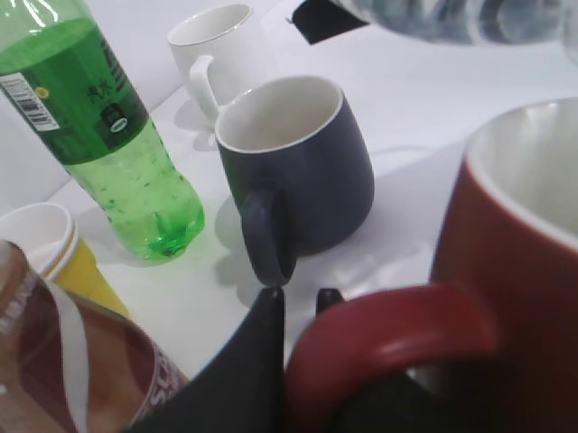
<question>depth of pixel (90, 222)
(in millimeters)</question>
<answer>The depth is 378 millimeters.</answer>
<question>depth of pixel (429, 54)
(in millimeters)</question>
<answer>The depth is 420 millimeters.</answer>
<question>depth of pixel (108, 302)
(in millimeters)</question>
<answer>The depth is 258 millimeters.</answer>
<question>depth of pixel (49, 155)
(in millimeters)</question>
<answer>The depth is 426 millimeters.</answer>
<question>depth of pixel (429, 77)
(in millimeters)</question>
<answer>The depth is 392 millimeters.</answer>
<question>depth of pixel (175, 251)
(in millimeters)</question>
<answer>The depth is 311 millimeters.</answer>
